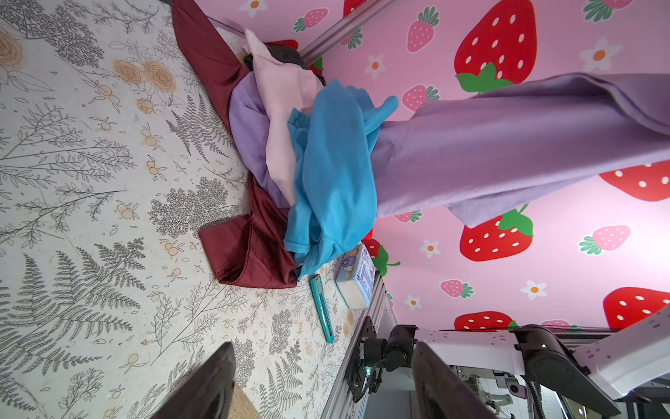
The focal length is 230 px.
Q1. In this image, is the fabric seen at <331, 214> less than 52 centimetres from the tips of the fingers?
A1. Yes.

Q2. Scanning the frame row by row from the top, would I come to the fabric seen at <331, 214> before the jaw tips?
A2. Yes.

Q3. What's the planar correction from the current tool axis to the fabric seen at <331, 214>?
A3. Right by 1.0 centimetres and down by 6.0 centimetres.

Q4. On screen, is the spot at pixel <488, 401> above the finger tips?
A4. No.

